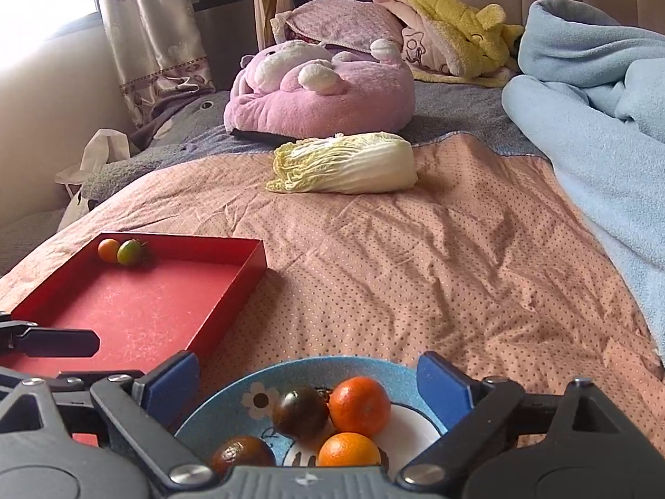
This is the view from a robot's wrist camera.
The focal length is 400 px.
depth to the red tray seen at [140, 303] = 38.4 cm.
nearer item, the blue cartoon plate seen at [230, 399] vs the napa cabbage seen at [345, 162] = The blue cartoon plate.
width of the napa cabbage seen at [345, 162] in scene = 8.0 cm.
